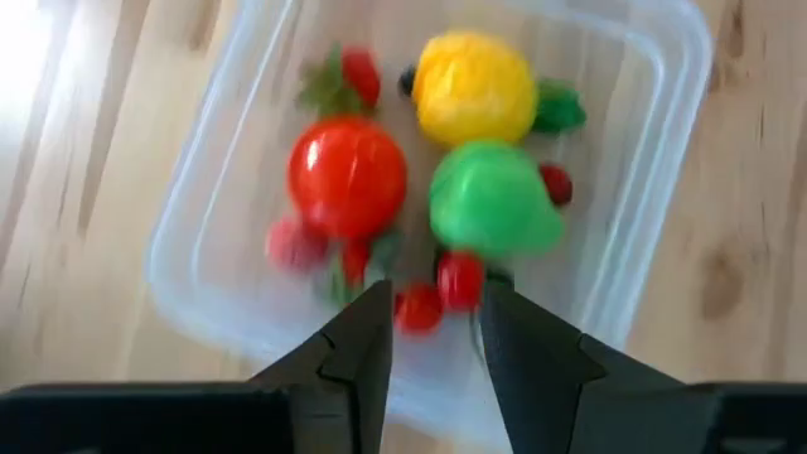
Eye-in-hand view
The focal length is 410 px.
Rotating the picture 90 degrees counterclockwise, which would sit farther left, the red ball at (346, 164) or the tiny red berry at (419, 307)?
the red ball
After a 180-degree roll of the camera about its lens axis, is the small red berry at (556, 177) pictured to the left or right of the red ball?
left
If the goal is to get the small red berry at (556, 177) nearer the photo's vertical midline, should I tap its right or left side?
right
